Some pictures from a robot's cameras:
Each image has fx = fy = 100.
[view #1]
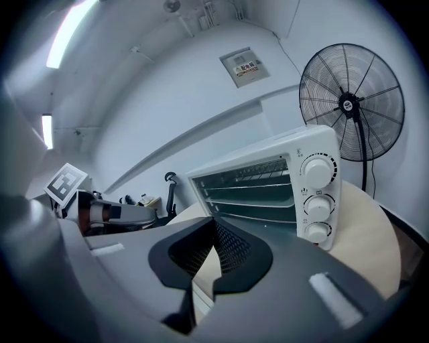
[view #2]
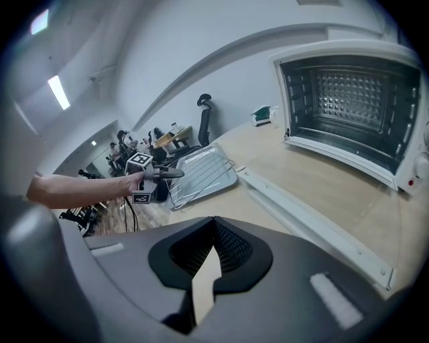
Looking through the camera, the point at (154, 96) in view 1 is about 1.23m away.
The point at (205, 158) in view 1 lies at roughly 1.39m from the camera.
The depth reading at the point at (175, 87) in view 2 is 1.31m.
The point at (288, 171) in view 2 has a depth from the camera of 0.22m.
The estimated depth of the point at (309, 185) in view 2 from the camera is 0.17m.
